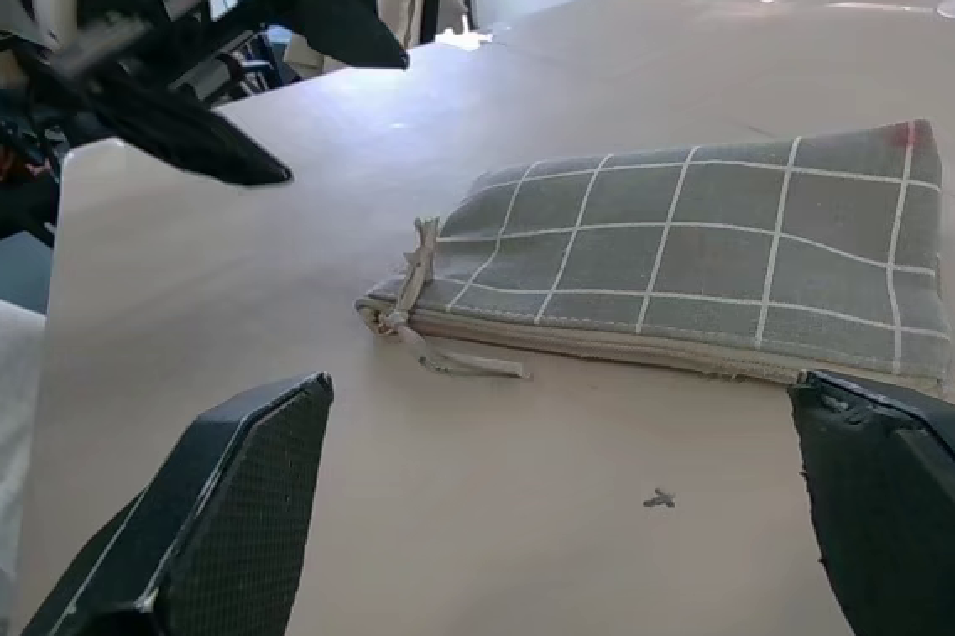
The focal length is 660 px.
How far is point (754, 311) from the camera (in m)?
0.22
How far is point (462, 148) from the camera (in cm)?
43.0
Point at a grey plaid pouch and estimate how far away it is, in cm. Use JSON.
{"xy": [769, 262], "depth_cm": 23.3}
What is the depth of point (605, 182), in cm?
27.8
